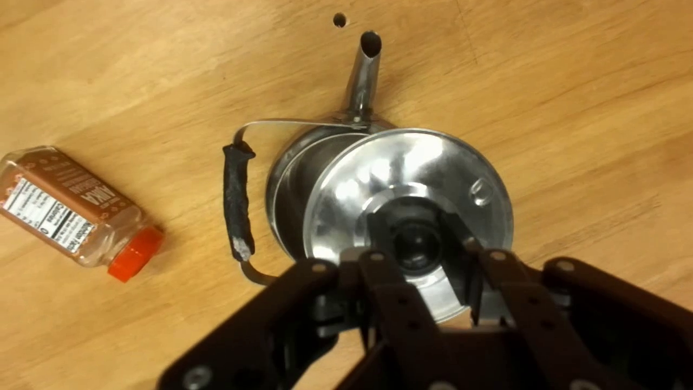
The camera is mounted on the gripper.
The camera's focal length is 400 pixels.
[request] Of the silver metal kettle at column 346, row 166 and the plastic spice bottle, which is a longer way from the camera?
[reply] plastic spice bottle
